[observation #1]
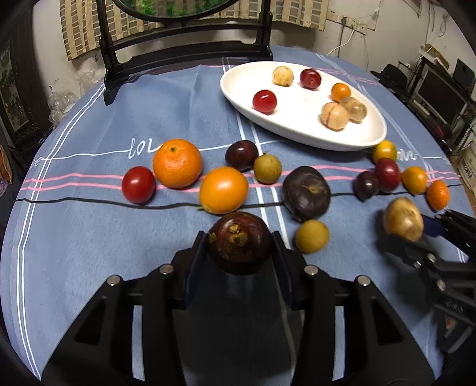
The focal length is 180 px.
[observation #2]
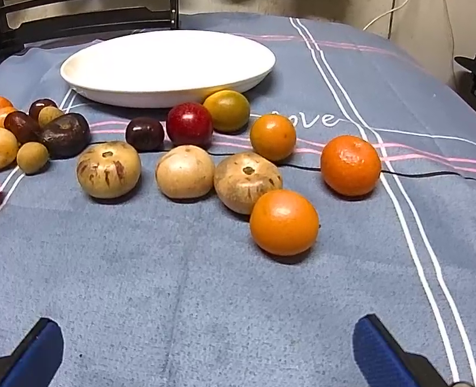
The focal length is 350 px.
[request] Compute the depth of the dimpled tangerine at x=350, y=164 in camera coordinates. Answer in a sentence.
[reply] Looking through the camera, the dimpled tangerine at x=350, y=164 is about 23.3 cm away.
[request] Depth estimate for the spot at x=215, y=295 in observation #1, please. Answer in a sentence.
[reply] From where the picture was taken, the spot at x=215, y=295 in observation #1 is about 11.0 cm away.
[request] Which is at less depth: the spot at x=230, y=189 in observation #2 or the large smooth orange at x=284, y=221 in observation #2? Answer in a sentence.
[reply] Comparing how far the spot at x=230, y=189 in observation #2 and the large smooth orange at x=284, y=221 in observation #2 are from the camera, the nearer is the large smooth orange at x=284, y=221 in observation #2.
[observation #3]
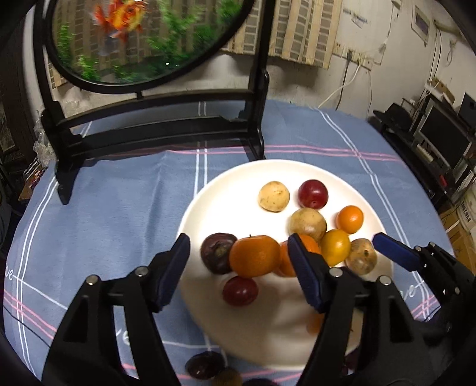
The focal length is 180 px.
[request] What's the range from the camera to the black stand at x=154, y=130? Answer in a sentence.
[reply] The picture puts the black stand at x=154, y=130 at a depth of 25.2 cm.
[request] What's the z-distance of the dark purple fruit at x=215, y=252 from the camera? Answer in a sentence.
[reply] The camera sees the dark purple fruit at x=215, y=252 at a depth of 16.3 cm.
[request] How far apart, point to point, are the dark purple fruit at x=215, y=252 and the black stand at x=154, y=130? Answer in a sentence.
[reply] Going straight from the dark purple fruit at x=215, y=252 to the black stand at x=154, y=130 covers 20.4 cm.
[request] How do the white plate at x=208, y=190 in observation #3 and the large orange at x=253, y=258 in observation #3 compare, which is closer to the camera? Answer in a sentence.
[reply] Looking at the white plate at x=208, y=190 in observation #3 and the large orange at x=253, y=258 in observation #3, the camera sits closer to the large orange.
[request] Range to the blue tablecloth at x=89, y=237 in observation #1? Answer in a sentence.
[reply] The estimated depth of the blue tablecloth at x=89, y=237 in observation #1 from the camera is 12.0 cm.
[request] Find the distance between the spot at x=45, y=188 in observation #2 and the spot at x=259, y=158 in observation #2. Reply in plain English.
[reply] Straight-line distance, the spot at x=45, y=188 in observation #2 to the spot at x=259, y=158 in observation #2: 16.1 cm.
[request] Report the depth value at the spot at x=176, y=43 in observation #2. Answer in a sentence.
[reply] The camera is separated from the spot at x=176, y=43 in observation #2 by 47.8 cm.
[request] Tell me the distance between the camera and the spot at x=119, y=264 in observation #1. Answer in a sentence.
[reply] The camera sees the spot at x=119, y=264 in observation #1 at a depth of 11.4 cm.
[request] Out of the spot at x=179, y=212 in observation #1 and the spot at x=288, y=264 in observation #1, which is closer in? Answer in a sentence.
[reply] Between the spot at x=179, y=212 in observation #1 and the spot at x=288, y=264 in observation #1, the one more in the foreground is the spot at x=288, y=264 in observation #1.
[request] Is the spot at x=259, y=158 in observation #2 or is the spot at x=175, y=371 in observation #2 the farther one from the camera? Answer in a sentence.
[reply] Comparing how far the spot at x=259, y=158 in observation #2 and the spot at x=175, y=371 in observation #2 are from the camera, the farther is the spot at x=259, y=158 in observation #2.
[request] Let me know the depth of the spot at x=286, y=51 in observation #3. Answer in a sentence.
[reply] The camera is separated from the spot at x=286, y=51 in observation #3 by 56.7 cm.
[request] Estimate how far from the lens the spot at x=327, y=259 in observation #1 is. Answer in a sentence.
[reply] The distance from the camera to the spot at x=327, y=259 in observation #1 is 12.7 cm.
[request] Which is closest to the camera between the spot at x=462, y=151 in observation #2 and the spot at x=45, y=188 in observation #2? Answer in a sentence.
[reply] Out of the spot at x=462, y=151 in observation #2 and the spot at x=45, y=188 in observation #2, closest to the camera is the spot at x=45, y=188 in observation #2.
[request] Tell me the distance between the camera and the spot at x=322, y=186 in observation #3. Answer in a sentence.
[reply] The depth at the spot at x=322, y=186 in observation #3 is 21.3 cm.
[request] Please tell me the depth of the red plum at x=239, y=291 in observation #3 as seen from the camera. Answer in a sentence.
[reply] The z-distance from the camera to the red plum at x=239, y=291 in observation #3 is 13.7 cm.
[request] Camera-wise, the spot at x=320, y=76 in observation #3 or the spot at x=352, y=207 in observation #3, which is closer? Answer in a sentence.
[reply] Between the spot at x=320, y=76 in observation #3 and the spot at x=352, y=207 in observation #3, the one more in the foreground is the spot at x=352, y=207 in observation #3.
